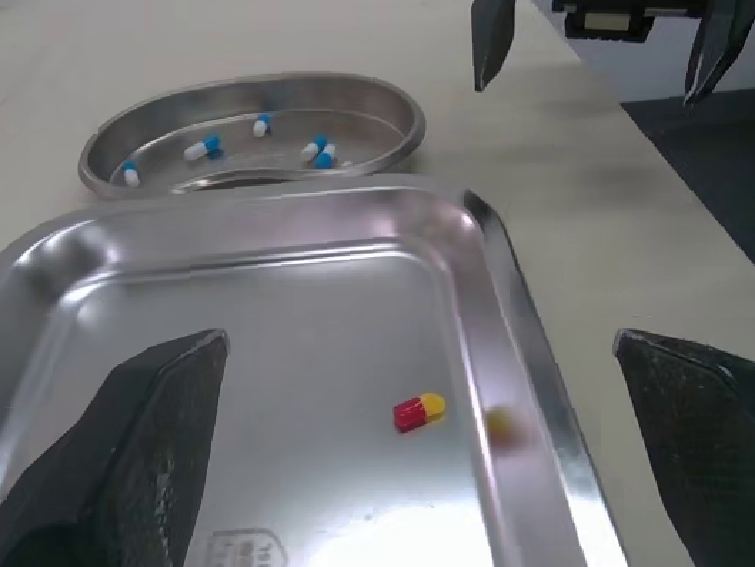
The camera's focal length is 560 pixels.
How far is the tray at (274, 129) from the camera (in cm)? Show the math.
Physical size ≈ 17.9 cm
Edges: (85, 147), (423, 115)
Size in pixels = √((423 - 85)² + (147 - 115)²) = 340 px
Distance from the camera = focal length · physical size / size in pixels = 560 · 17.9 / 340 = 29.5 cm
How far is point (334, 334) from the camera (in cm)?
21.9
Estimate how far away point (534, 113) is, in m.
0.322
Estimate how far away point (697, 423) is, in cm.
7.8
